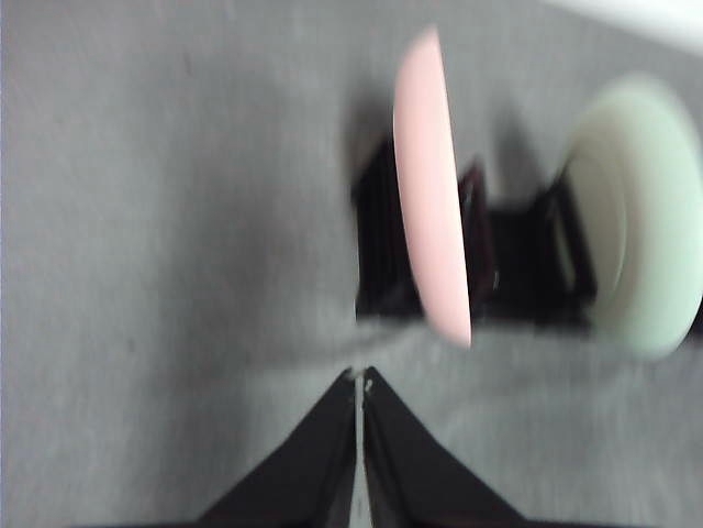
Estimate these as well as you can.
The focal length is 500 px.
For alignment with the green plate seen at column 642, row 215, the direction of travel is right.
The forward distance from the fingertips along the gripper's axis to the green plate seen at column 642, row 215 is 17.2 centimeters.
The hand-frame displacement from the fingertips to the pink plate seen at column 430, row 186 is 3.4 centimeters right, 2.0 centimeters up and 14.1 centimeters forward.
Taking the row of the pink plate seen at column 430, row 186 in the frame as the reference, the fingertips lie below it.
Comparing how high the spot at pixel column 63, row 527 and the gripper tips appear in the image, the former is lower.
